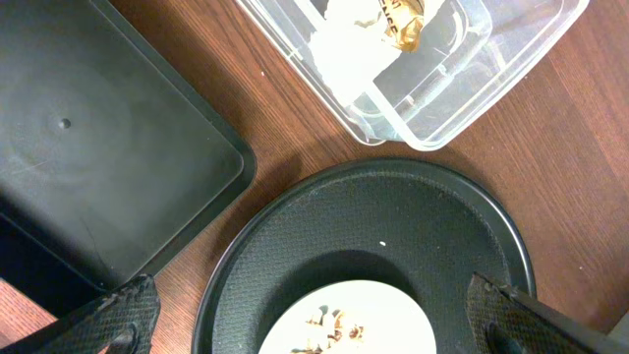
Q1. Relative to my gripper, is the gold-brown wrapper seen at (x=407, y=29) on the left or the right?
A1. right

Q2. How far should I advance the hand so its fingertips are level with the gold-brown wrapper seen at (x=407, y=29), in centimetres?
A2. 22.5

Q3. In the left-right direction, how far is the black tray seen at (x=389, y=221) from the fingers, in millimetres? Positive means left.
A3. -76

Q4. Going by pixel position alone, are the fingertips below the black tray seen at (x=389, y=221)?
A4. yes

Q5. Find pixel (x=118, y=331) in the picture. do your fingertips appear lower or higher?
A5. higher

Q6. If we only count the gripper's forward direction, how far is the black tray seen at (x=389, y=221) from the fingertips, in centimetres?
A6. 20.1

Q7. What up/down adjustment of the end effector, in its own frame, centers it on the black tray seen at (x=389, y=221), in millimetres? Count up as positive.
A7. -110

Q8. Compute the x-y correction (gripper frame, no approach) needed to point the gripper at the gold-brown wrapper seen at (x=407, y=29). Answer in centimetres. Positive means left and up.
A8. (-7.8, 6.7)

